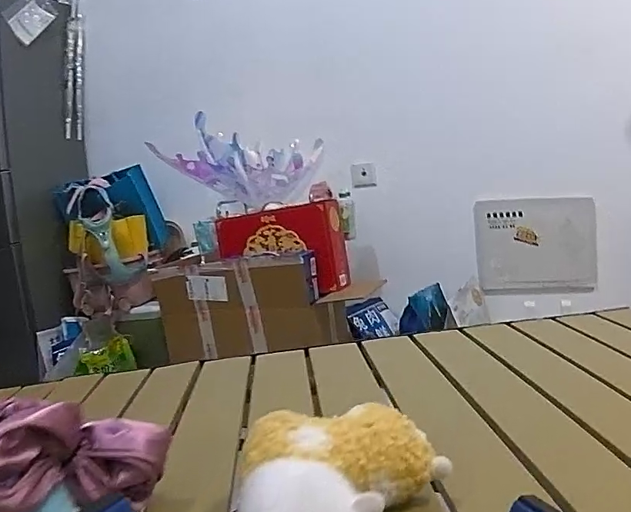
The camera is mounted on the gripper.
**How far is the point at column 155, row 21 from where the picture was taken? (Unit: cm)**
229 cm

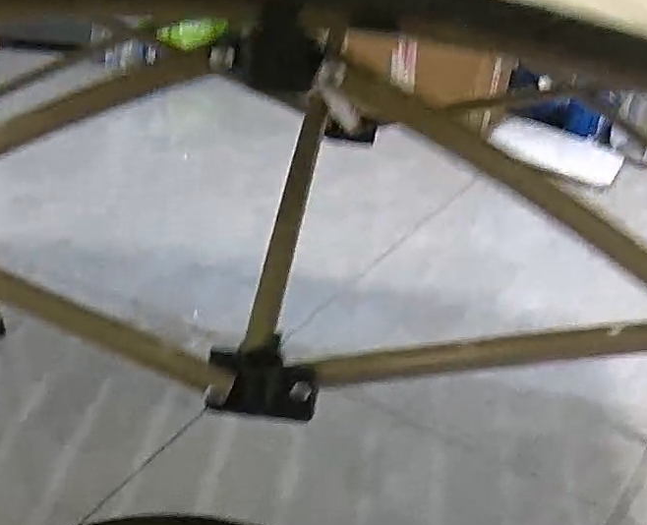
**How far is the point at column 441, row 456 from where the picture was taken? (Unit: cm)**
74 cm

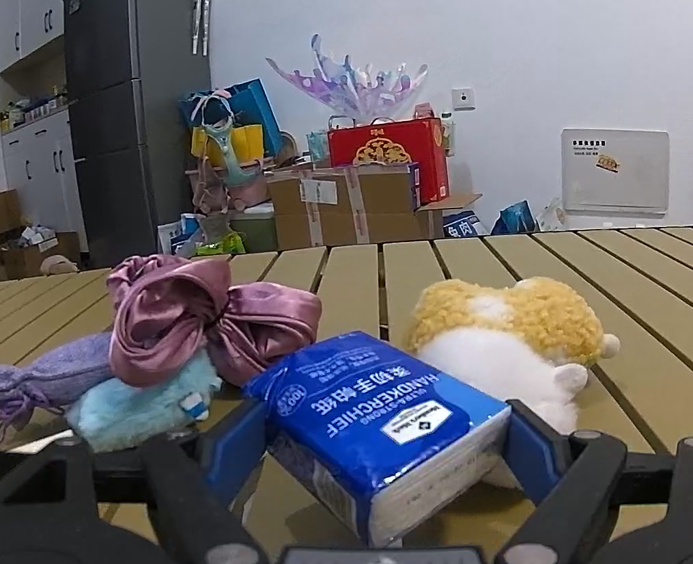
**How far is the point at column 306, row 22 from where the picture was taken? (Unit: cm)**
208 cm

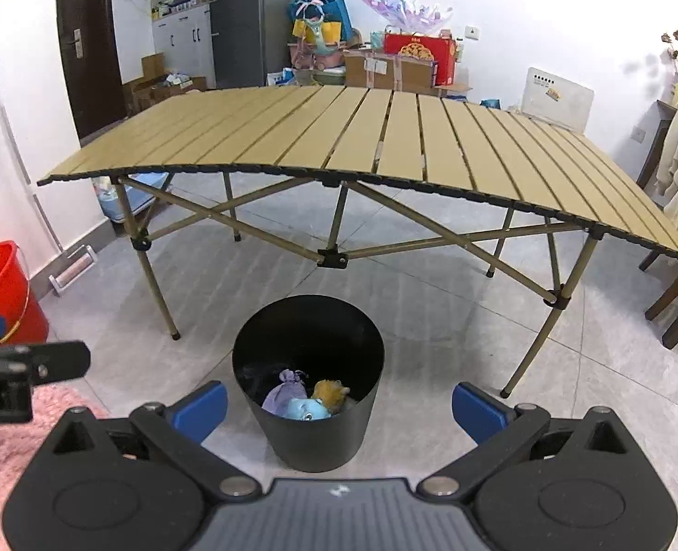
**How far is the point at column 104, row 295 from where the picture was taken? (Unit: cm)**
93 cm

